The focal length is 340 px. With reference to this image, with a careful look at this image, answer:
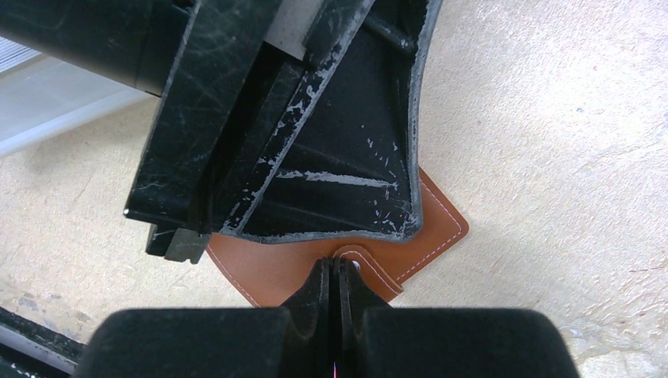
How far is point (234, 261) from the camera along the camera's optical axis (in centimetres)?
17.6

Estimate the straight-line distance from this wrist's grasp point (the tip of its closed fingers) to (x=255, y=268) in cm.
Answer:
5.1

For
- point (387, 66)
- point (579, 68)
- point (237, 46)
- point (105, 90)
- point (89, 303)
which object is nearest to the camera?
point (237, 46)

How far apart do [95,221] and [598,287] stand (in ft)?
0.858

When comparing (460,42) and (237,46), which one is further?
(460,42)

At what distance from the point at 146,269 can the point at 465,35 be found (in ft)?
0.662

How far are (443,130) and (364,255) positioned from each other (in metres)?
0.069

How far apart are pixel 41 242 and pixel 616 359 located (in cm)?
31.4

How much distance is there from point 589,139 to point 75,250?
0.271m

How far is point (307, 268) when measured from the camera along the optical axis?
0.567ft

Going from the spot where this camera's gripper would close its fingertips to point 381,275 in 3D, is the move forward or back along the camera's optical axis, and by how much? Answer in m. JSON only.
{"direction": "forward", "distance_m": 0.019}

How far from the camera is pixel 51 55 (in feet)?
0.203

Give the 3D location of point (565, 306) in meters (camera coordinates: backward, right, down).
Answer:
(-0.164, 0.109, 0.055)

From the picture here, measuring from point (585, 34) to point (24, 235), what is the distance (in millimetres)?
305

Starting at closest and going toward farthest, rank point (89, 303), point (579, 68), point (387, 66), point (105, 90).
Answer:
point (387, 66) < point (579, 68) < point (105, 90) < point (89, 303)

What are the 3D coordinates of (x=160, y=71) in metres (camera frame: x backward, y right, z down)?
(-0.063, -0.033, -0.023)

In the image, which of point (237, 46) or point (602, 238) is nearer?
point (237, 46)

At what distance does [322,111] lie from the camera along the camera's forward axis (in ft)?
0.295

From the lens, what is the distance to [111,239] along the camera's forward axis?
18.9 cm

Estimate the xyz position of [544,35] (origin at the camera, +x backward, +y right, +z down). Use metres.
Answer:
(-0.143, 0.086, -0.067)

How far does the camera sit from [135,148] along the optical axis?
177mm

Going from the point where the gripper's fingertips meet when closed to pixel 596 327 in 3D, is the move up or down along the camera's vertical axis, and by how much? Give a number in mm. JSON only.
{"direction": "down", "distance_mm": 39}

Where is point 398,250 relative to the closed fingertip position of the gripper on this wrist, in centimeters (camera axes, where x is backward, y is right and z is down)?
(-1.6, 3.0, 0.1)

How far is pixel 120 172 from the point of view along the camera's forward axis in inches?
7.10

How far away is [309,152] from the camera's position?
0.309 ft

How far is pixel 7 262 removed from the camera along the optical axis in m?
0.201
